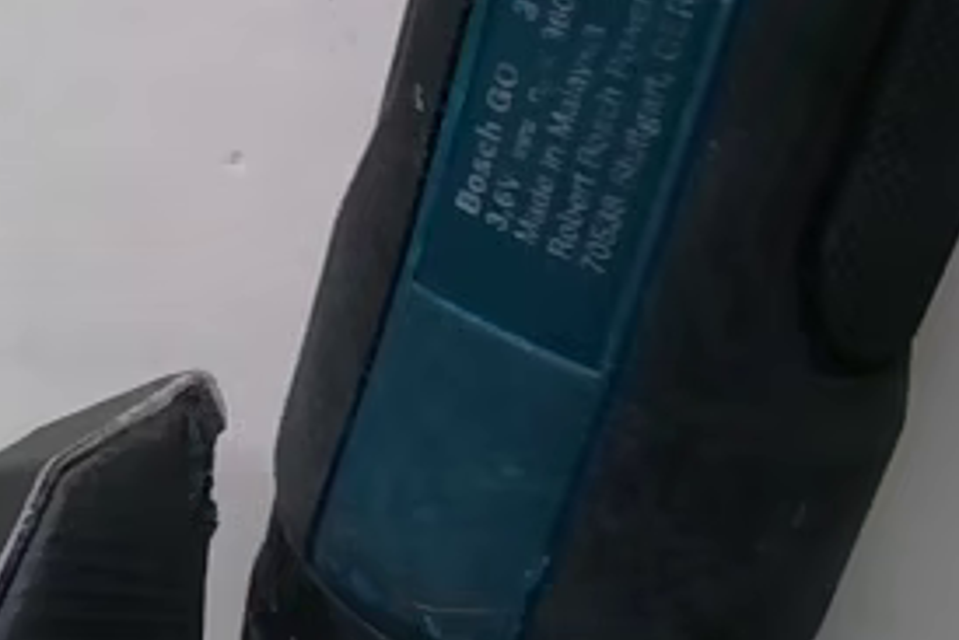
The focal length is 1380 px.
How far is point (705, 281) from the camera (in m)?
0.075
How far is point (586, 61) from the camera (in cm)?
7.2
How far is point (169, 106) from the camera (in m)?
0.110
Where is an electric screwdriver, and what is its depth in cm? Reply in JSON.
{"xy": [719, 33], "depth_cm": 7.0}
